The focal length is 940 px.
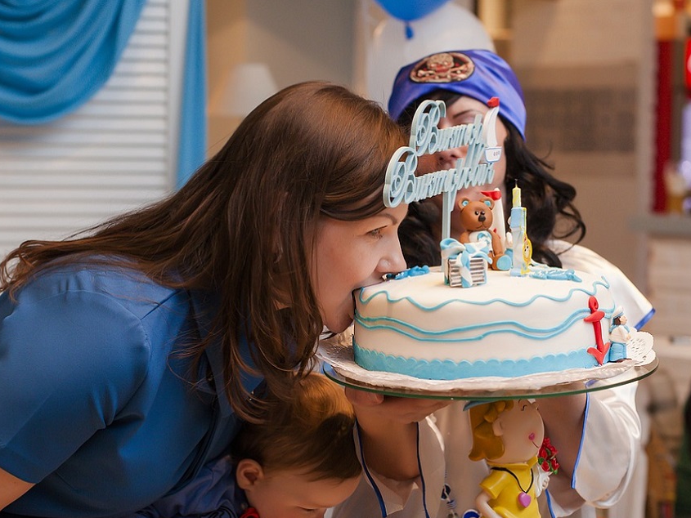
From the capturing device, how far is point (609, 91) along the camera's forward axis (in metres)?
5.99

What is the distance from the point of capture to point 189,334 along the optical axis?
140 centimetres

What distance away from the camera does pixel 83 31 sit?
3.33 metres

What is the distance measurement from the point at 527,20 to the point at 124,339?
5458 millimetres

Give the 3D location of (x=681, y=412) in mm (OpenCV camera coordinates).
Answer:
(1457, 665, 4073)

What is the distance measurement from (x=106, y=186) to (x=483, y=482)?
246 centimetres

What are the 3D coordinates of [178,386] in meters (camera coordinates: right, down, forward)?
(-0.25, 0.19, 1.41)

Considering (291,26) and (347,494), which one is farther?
(291,26)

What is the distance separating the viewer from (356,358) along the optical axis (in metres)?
1.49

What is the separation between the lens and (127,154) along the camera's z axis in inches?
140

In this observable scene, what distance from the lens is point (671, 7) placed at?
314 inches

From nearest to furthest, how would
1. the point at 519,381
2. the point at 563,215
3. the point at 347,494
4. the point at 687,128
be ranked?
the point at 519,381, the point at 347,494, the point at 563,215, the point at 687,128

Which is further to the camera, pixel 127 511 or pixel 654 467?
pixel 654 467

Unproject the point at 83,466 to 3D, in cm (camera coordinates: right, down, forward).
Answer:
(-38, 30, 137)

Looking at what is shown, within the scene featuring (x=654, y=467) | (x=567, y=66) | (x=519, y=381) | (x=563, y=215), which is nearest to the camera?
(x=519, y=381)

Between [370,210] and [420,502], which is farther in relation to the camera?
[420,502]

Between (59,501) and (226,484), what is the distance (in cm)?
30

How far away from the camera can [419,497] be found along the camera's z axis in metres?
1.70

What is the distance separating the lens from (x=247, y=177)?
4.48 ft

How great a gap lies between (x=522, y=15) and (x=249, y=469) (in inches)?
204

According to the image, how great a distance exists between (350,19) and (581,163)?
274 cm

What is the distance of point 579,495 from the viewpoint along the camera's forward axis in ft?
5.31

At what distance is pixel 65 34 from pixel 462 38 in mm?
1378
